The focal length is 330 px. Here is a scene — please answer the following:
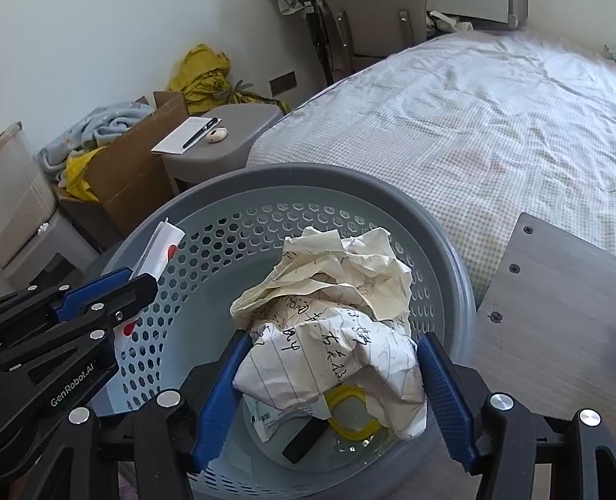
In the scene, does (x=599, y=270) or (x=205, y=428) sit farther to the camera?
(x=599, y=270)

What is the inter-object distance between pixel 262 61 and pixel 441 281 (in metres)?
1.508

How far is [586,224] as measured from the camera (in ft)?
0.992

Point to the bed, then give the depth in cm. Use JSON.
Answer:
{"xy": [545, 123], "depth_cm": 45.6}

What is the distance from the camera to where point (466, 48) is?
0.778 metres

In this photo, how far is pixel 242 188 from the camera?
276mm

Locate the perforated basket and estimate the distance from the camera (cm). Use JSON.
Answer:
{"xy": [446, 280], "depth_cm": 17.4}

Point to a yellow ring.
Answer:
(352,409)

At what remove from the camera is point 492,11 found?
813mm

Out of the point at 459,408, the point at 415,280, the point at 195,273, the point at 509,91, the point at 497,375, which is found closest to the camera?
the point at 459,408

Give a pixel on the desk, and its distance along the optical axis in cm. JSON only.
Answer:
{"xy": [572, 311], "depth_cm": 15.5}

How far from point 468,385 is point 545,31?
1.735 metres

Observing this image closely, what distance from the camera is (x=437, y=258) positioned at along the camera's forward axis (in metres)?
0.187

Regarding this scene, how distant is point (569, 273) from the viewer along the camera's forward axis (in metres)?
0.172

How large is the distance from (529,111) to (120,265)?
27.74 inches

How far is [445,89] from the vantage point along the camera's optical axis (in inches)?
23.12

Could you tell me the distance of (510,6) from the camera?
2.447ft

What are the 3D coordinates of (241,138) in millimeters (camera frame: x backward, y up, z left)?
(-714, 258, 157)

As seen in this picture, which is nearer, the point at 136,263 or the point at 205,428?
the point at 205,428

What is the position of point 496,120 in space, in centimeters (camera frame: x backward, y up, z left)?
(-47.7, 23.6, -33.3)

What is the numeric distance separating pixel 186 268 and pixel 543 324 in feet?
0.962
